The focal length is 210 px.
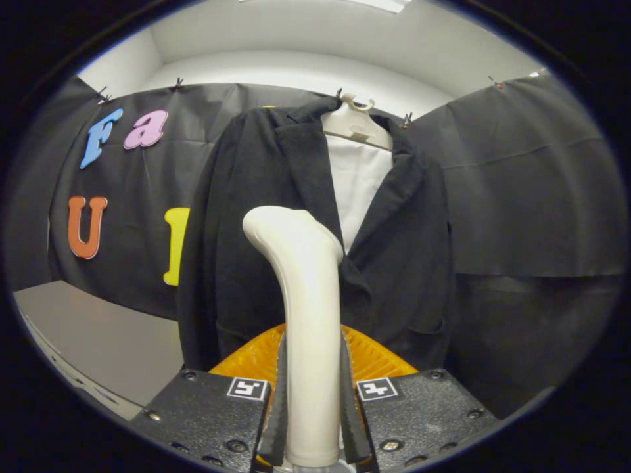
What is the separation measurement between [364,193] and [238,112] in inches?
29.53

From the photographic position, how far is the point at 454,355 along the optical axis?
0.45m

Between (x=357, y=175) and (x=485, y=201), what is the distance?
466 mm

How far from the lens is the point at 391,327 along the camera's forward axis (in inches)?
9.93

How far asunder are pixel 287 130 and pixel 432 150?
719mm

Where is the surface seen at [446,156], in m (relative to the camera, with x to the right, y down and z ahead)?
(0.478, -0.339, 0.611)

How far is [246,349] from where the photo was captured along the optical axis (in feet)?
0.30

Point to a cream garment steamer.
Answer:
[305,309]

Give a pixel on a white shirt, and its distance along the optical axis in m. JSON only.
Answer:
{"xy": [358, 184], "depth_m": 0.267}

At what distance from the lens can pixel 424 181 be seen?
292 millimetres

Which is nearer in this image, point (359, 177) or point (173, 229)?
point (359, 177)

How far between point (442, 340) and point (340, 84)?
1266mm

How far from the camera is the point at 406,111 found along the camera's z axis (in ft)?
3.04

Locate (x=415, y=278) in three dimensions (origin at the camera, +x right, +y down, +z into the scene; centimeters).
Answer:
(14.0, 6.7, 26.9)

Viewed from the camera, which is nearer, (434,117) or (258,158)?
(258,158)

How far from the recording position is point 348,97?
30.6 centimetres

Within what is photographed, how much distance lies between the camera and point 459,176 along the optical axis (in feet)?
1.81

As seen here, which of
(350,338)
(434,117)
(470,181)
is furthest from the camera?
(434,117)

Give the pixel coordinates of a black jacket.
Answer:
(259, 249)

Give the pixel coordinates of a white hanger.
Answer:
[355, 125]

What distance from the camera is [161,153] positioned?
1.924 feet
